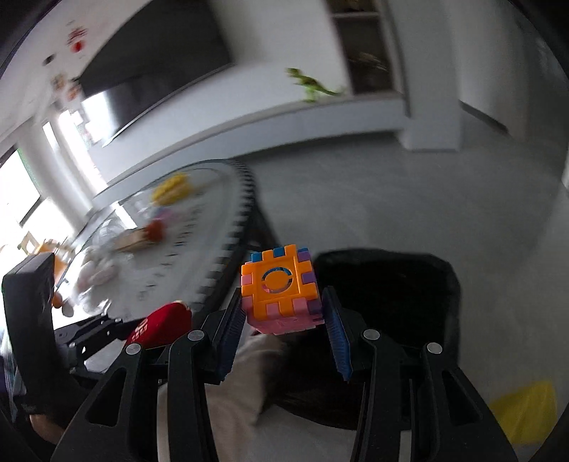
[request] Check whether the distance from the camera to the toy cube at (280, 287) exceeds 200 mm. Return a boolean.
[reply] false
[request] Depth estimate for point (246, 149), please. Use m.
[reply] 1.316 m
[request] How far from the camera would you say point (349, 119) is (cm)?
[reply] 107.5 cm
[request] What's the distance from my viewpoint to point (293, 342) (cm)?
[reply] 38.1 cm
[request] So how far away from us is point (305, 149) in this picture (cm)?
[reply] 153.1 cm
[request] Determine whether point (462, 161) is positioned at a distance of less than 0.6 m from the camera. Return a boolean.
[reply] false
